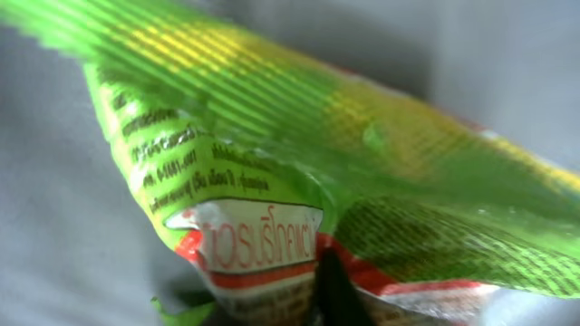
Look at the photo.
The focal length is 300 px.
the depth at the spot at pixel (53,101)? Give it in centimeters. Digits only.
9.9
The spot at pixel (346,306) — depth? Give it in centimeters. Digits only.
6.1
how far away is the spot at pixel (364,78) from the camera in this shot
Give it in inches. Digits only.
4.2
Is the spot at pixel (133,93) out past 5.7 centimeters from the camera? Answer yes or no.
Yes.
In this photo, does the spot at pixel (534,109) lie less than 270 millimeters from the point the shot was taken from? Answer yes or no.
Yes.
